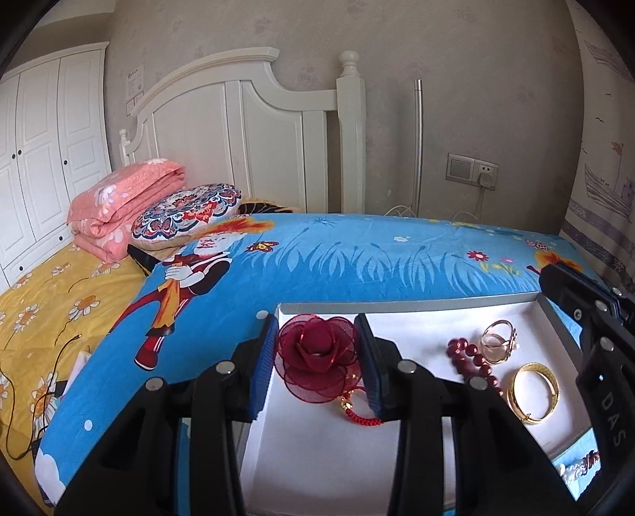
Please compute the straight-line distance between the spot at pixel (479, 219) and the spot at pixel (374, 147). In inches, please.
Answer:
16.5 in.
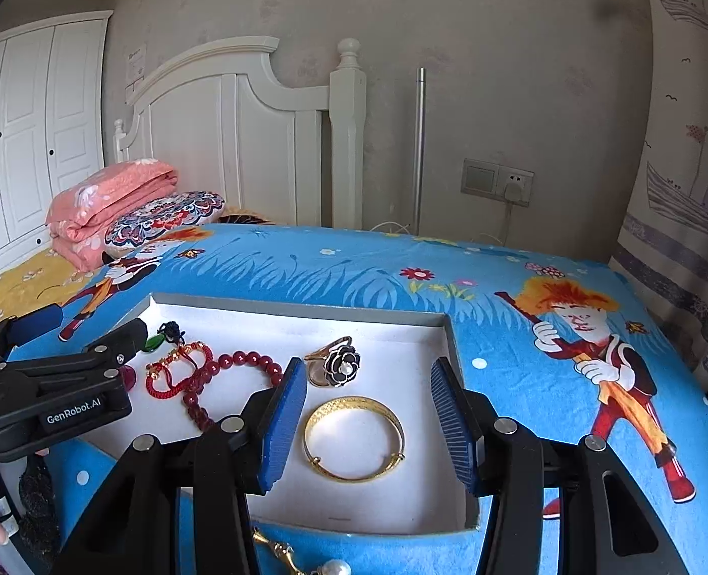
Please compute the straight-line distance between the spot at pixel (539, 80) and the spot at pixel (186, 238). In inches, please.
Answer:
32.1 in.
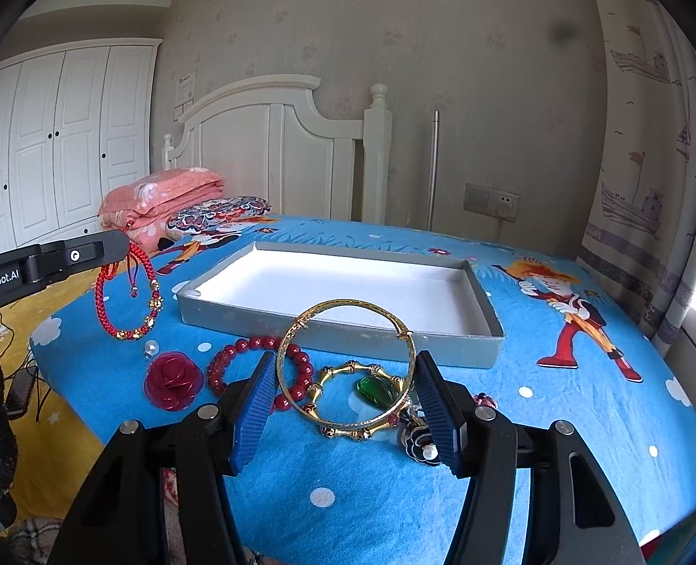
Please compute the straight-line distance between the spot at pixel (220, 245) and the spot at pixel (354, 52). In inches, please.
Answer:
34.9 in.
